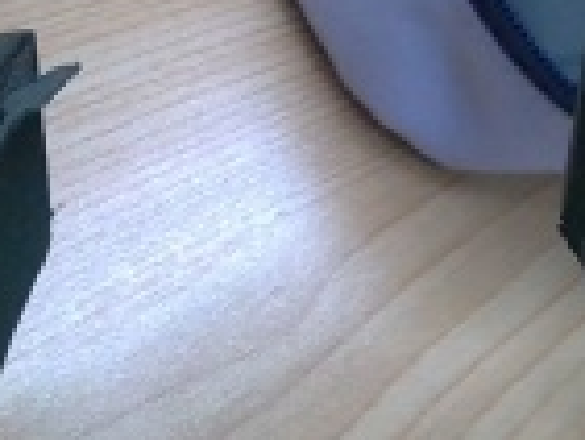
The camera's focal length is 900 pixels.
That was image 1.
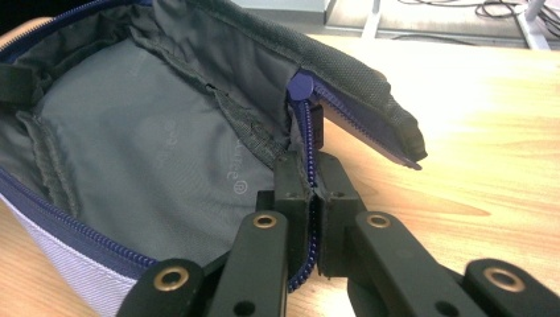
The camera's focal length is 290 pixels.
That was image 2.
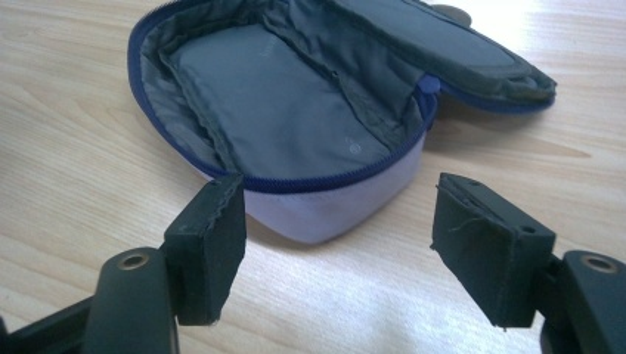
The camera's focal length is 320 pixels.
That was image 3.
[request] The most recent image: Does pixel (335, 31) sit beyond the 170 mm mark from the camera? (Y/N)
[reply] Y
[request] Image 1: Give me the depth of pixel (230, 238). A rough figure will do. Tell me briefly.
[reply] The camera sees pixel (230, 238) at a depth of 169 mm.
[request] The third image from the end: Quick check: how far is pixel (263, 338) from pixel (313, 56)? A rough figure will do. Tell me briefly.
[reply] The distance from pixel (263, 338) to pixel (313, 56) is 66 mm.
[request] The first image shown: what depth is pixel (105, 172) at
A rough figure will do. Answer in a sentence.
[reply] Relative to the camera, pixel (105, 172) sits at a depth of 167 mm.
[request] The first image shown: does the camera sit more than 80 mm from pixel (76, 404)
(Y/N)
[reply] Y
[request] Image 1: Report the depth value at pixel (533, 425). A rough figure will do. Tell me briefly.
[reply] The camera's distance to pixel (533, 425) comes out to 171 mm.
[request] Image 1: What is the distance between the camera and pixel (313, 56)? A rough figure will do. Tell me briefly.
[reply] Pixel (313, 56) is at a depth of 194 mm.
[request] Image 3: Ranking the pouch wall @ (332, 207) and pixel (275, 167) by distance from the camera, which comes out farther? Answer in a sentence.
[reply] Of the two, the pouch wall @ (332, 207) and pixel (275, 167), the farther is pixel (275, 167).
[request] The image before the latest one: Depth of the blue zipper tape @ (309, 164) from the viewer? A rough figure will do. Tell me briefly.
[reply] The blue zipper tape @ (309, 164) sits 94 mm from the camera.
